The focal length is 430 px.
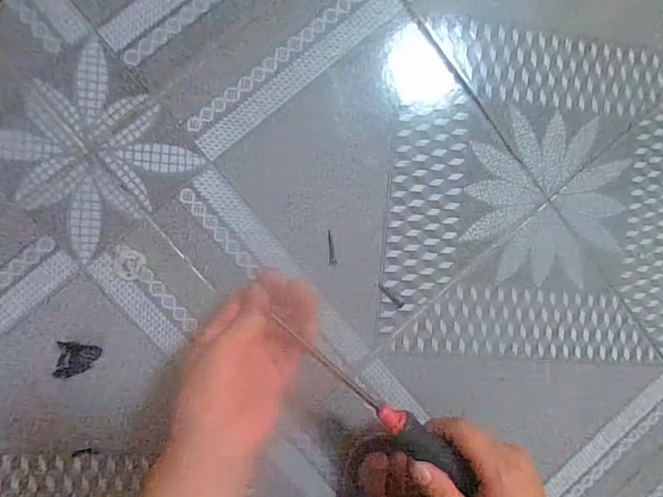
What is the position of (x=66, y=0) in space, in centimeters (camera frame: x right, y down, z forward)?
(-21.9, -20.5, 35.6)

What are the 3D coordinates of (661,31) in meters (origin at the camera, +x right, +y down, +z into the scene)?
(0.333, -0.220, 0.435)

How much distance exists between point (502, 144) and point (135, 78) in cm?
34.1

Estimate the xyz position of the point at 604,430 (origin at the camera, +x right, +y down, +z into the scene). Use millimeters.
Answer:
(292, 195, 461)

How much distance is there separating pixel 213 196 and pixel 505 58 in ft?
1.01

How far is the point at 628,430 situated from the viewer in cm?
46.5

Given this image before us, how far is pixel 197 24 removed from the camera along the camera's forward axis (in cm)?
37.4

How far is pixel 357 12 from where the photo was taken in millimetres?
393

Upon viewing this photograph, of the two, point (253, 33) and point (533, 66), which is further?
point (533, 66)

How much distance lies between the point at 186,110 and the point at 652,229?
1.570 ft

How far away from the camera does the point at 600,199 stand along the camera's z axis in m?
0.44

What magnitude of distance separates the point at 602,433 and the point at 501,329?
0.17m

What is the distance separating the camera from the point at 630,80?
436 millimetres

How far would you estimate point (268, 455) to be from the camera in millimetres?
405

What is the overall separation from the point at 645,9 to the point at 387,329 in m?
0.41

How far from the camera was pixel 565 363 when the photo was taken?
446 millimetres

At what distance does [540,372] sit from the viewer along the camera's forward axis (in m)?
0.44

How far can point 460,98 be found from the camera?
413 mm

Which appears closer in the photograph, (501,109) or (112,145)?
(112,145)

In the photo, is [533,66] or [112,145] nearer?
[112,145]

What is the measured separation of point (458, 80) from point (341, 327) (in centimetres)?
26.1
